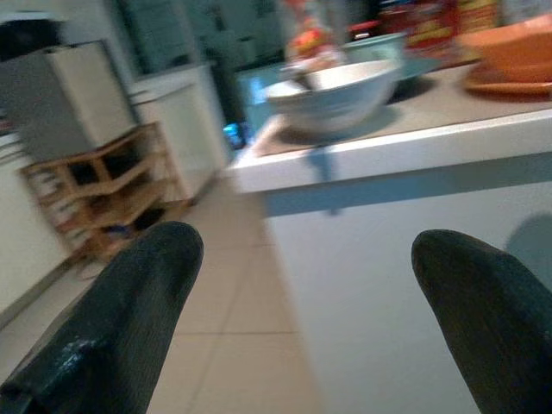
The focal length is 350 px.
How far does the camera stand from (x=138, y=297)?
65mm

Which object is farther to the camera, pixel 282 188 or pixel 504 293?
pixel 282 188

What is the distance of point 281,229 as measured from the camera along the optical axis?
0.426 meters

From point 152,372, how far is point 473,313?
0.069 metres

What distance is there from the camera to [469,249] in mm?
82

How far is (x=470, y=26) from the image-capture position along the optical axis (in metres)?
0.571

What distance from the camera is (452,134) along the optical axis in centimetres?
32.2

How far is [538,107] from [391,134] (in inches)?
5.25

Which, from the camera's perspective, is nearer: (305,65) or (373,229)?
(373,229)

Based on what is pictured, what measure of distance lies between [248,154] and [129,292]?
349 mm

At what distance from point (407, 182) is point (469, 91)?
0.540ft

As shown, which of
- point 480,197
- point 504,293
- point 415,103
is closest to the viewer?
point 504,293

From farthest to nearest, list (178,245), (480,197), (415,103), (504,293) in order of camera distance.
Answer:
(415,103), (480,197), (178,245), (504,293)

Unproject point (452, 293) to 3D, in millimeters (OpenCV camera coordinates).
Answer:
(42, 21, 84)

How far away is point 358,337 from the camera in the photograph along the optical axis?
493 mm

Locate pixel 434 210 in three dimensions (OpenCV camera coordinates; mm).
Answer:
(167, 4, 376)

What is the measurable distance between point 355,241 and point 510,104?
0.695ft

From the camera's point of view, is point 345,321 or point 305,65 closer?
point 345,321

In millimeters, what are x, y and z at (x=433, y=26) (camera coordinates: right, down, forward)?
(258, -301, 581)

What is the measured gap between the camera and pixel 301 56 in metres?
0.628

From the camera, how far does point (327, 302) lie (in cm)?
47.2

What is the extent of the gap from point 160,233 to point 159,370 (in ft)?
0.103

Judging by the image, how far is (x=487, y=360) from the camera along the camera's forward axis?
7.0cm
